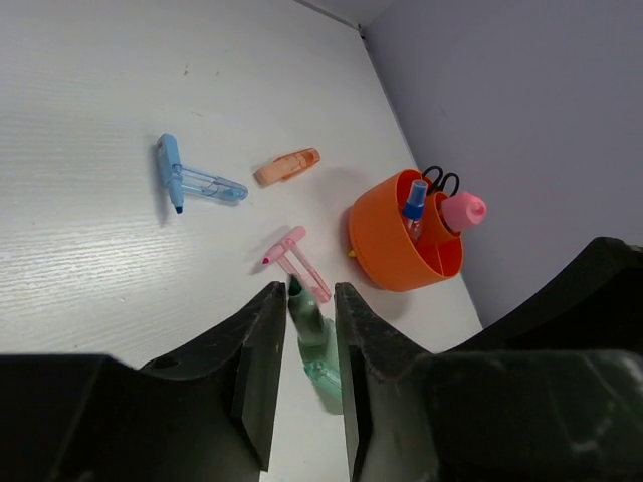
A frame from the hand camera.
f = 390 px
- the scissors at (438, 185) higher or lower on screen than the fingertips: higher
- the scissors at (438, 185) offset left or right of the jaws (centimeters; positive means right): 16.0
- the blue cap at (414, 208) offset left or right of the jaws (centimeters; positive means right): 10.5
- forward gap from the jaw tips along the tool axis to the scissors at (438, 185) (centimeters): 31.2
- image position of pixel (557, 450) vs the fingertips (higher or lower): lower
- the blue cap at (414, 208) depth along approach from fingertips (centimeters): 22.0
